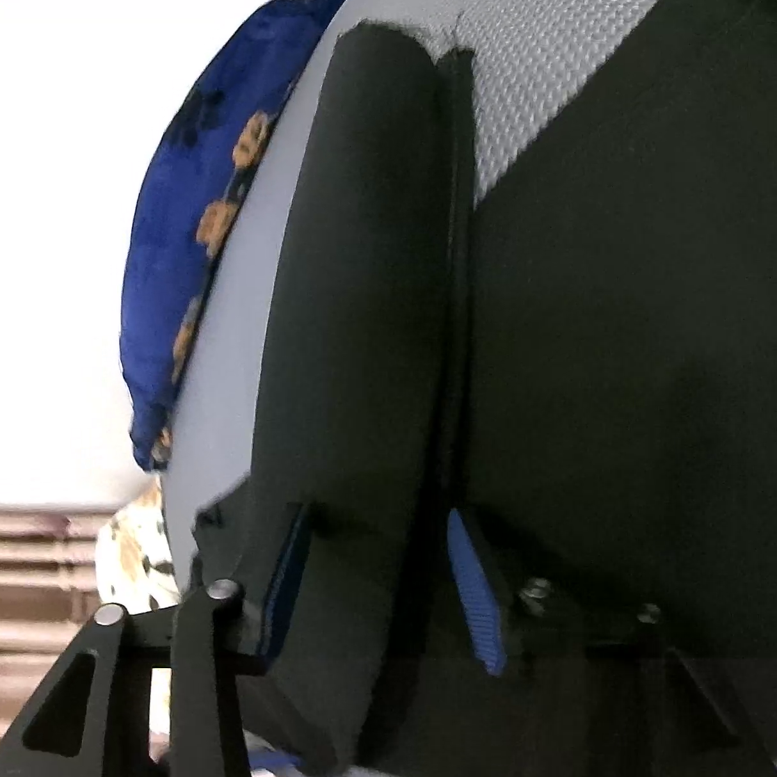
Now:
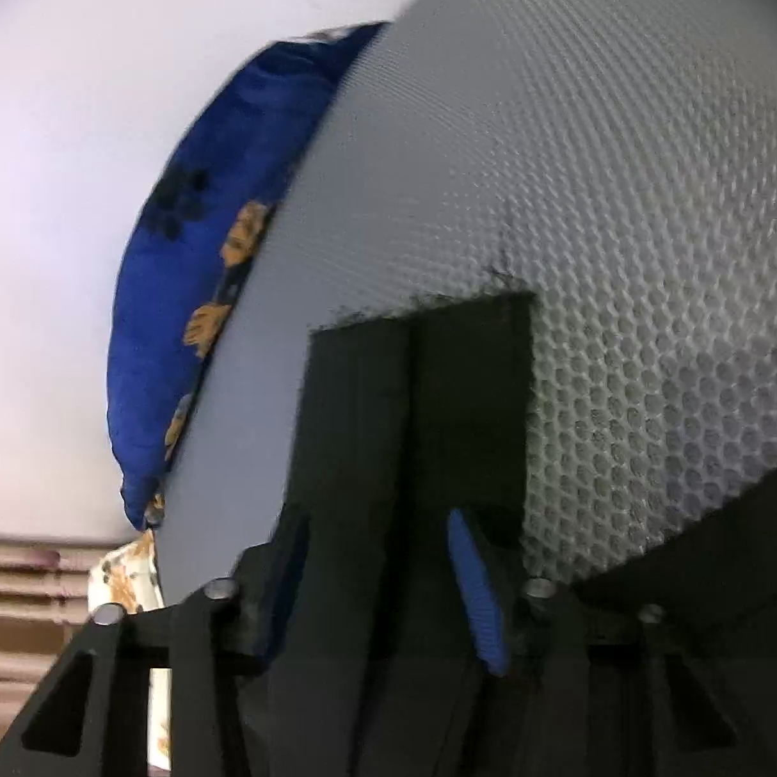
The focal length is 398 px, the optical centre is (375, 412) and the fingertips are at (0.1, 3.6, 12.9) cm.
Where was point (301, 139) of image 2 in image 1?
[297, 63]
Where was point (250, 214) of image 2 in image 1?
[256, 122]
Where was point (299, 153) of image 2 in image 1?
[296, 74]
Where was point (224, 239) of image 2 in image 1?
[235, 143]
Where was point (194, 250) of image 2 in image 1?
[209, 154]
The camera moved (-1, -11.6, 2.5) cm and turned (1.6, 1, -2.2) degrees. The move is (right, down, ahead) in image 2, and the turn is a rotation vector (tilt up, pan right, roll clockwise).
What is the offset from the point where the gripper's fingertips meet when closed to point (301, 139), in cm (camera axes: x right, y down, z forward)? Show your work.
In image 1: (297, 63)
Lens distortion: too large to triangulate
Depth ≈ 23.7 cm
Right of the camera ≈ -5.4 cm
Down from the camera ≈ -20.0 cm
From the fingertips = (right, down, depth) − fingertips = (-5.4, -20.0, 23.7) − (0.1, 3.6, 12.9) = (-5.5, -23.6, 10.8) cm
Between the fingers? no
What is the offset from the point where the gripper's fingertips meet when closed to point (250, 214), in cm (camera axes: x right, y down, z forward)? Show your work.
In image 1: (256, 122)
Lens distortion: too large to triangulate
Depth ≈ 27.0 cm
Right of the camera ≈ -9.7 cm
Down from the camera ≈ -15.3 cm
From the fingertips = (right, down, depth) − fingertips = (-9.7, -15.3, 27.0) − (0.1, 3.6, 12.9) = (-9.8, -18.9, 14.1) cm
Between the fingers? no
